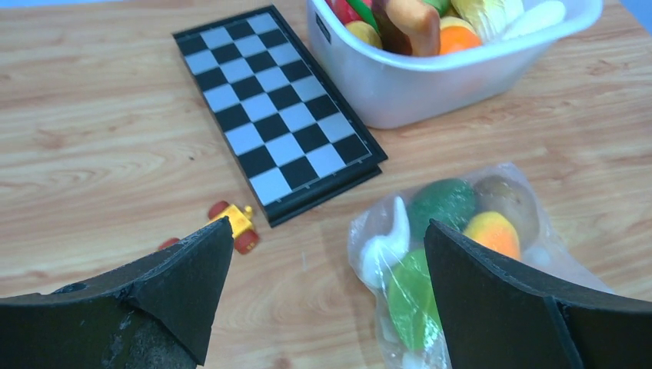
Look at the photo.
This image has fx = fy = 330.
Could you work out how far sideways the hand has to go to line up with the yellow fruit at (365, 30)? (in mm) Right 39mm.
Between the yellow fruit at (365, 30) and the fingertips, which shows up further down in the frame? The fingertips.
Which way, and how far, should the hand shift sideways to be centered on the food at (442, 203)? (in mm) Right 117mm.
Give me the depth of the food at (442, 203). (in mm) 350mm.
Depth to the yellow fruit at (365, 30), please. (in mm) 379mm.
